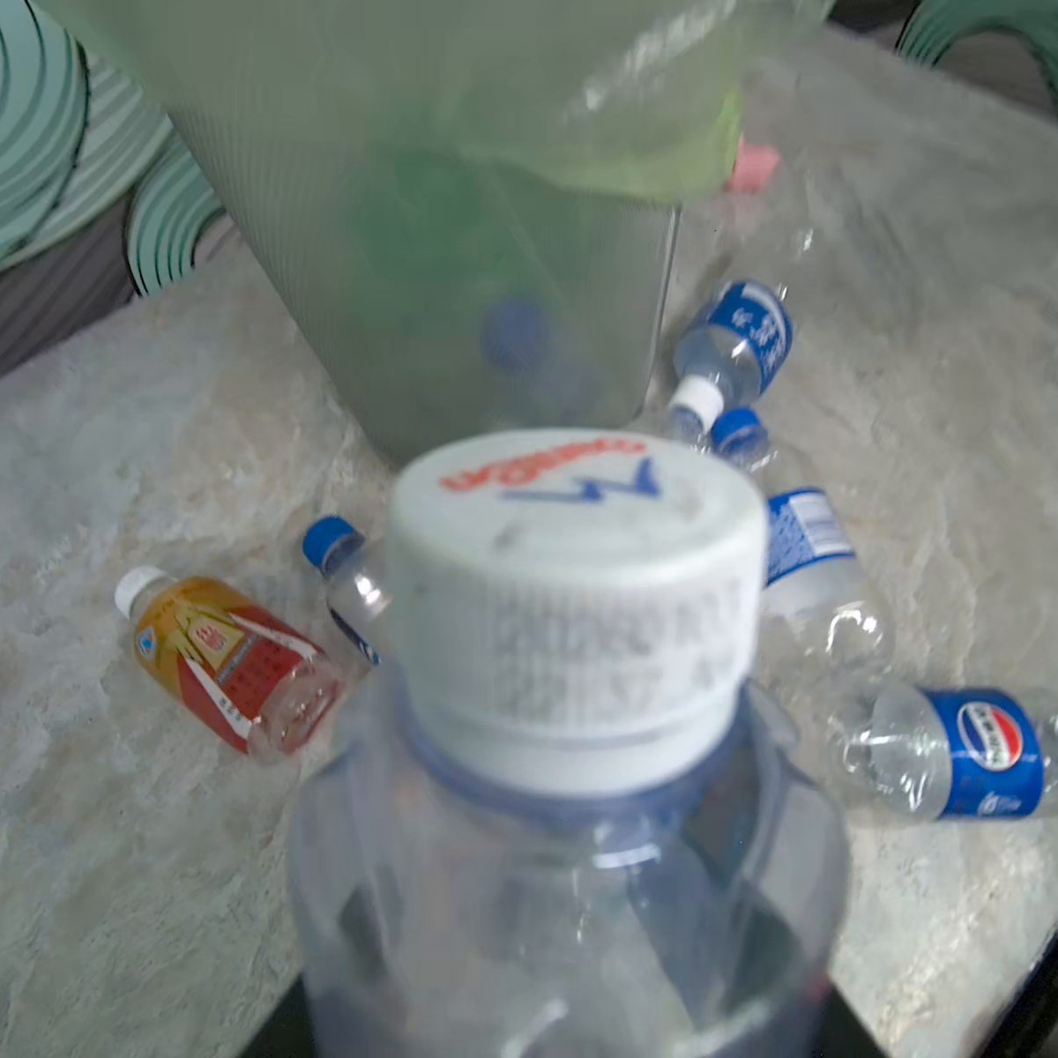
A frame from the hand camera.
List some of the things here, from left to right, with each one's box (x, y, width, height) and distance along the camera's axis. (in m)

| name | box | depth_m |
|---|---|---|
| orange labeled bottle | [115, 567, 230, 196] | 0.289 |
| translucent trash bin | [175, 115, 504, 348] | 0.252 |

